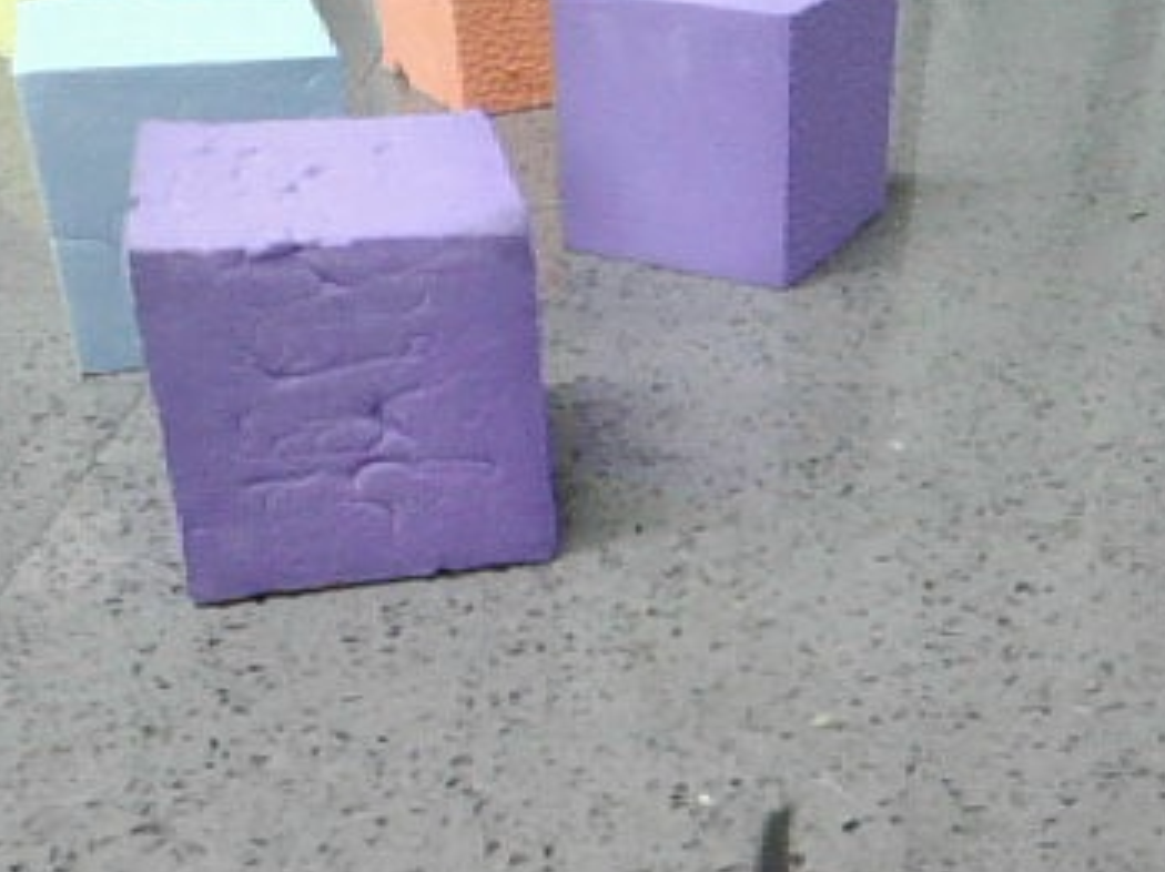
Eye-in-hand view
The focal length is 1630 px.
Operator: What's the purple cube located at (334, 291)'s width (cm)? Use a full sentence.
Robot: The real width of the purple cube located at (334, 291) is roughly 5.8 cm.
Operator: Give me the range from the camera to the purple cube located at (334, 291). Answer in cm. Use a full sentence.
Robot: Relative to the camera, the purple cube located at (334, 291) sits at a depth of 24.1 cm.
